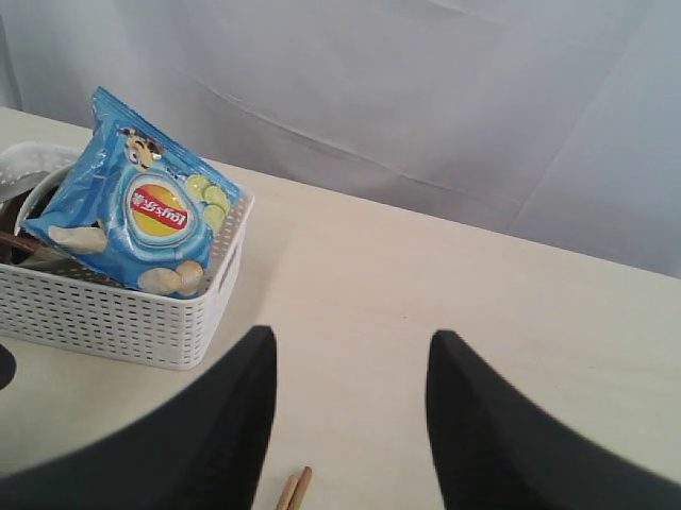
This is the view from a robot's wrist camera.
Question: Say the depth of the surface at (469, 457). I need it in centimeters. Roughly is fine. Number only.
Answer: 9

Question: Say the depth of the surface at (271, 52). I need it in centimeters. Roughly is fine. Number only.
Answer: 83

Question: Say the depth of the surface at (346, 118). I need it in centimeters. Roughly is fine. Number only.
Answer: 87

